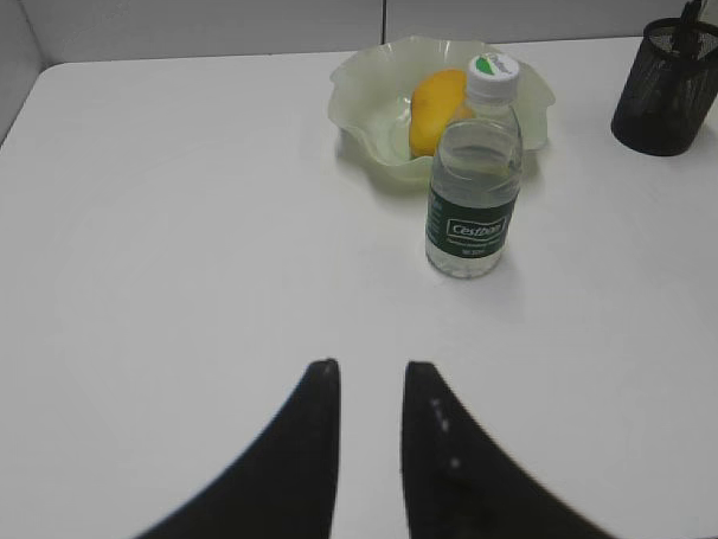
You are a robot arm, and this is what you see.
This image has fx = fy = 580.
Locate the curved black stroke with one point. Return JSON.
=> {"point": null}
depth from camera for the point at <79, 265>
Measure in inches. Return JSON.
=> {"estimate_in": 18.5}
